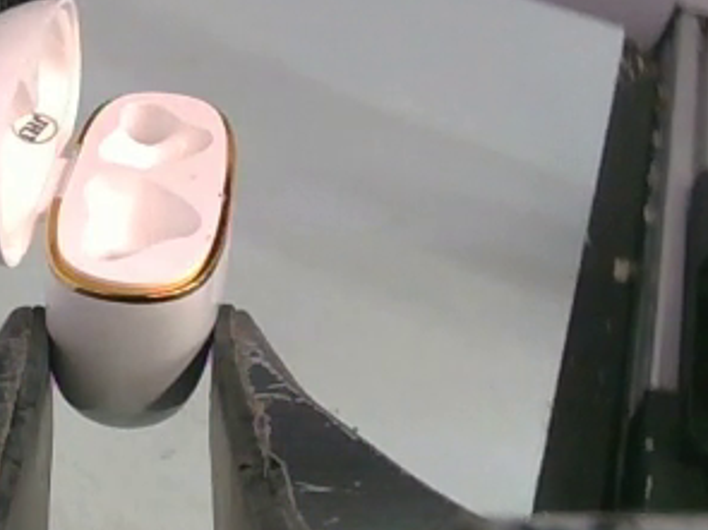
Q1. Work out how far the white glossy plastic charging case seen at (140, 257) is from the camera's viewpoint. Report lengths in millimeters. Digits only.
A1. 122

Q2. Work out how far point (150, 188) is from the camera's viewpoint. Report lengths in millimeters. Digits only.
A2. 130

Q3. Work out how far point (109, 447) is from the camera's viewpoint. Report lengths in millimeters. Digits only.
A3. 329

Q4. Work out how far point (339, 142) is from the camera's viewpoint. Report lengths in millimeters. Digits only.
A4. 497

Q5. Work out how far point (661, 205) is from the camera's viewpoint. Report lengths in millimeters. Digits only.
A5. 533

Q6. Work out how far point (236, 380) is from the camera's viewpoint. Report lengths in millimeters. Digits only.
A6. 114

